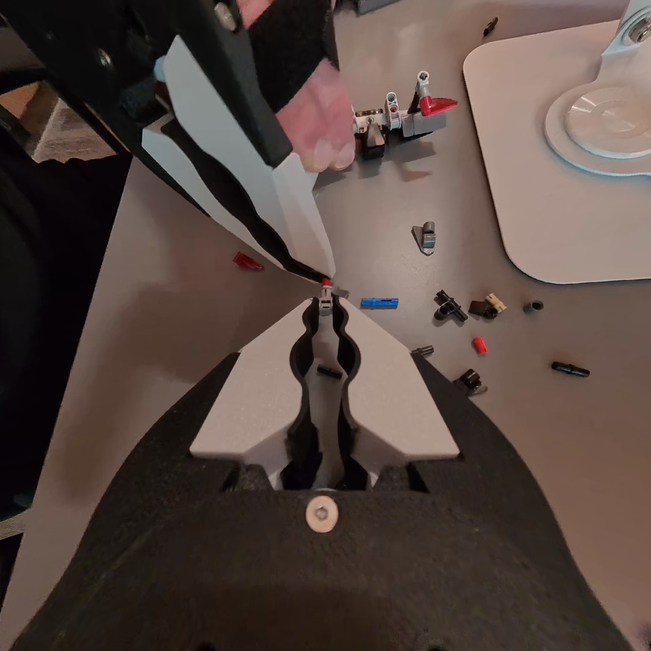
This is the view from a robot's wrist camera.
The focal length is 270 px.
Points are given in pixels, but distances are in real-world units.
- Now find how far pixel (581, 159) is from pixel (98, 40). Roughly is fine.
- As the crow flies, pixel (98, 40) to pixel (581, 159) is 26 centimeters.
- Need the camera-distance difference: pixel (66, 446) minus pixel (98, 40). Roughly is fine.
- The depth gap between pixel (98, 40) and the farther pixel (66, 446) is 10 centimeters.
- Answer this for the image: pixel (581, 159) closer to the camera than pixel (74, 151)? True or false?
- True
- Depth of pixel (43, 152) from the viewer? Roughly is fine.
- From where the picture was taken, pixel (43, 152) is about 147 centimeters away.
